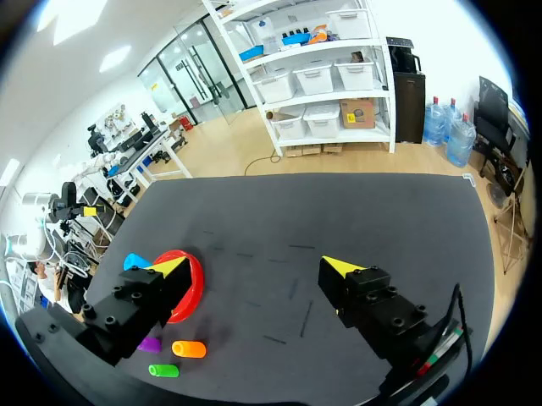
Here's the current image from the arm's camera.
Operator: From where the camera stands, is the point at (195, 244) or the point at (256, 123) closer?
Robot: The point at (195, 244).
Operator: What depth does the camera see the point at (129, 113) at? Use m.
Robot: Approx. 3.40 meters.
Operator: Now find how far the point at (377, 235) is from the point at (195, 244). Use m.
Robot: Approx. 0.38 meters.
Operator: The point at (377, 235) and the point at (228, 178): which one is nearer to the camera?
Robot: The point at (377, 235).
